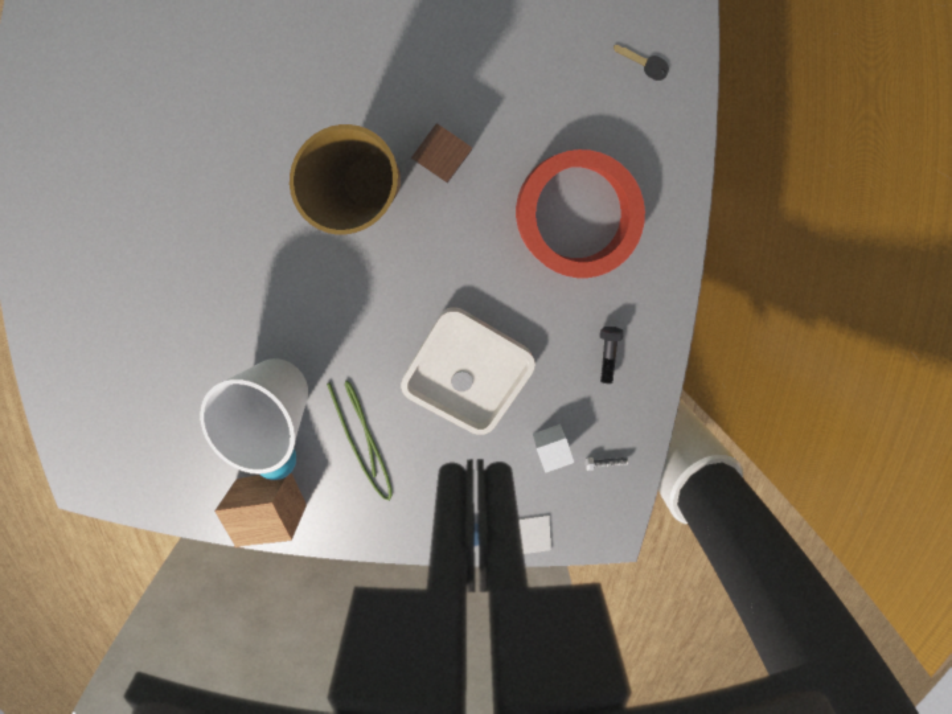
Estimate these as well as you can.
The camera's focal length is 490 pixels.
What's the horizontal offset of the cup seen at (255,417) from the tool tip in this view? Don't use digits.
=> left: eight inches
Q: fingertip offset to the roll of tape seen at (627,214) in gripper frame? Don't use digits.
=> right: five inches, up: two inches, forward: eleven inches
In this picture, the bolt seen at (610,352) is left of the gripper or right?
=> right
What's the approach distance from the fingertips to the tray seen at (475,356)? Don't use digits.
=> twelve inches
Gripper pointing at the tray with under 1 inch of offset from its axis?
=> nope
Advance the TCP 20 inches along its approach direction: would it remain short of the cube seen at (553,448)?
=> nope
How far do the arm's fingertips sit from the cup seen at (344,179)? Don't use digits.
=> thirteen inches
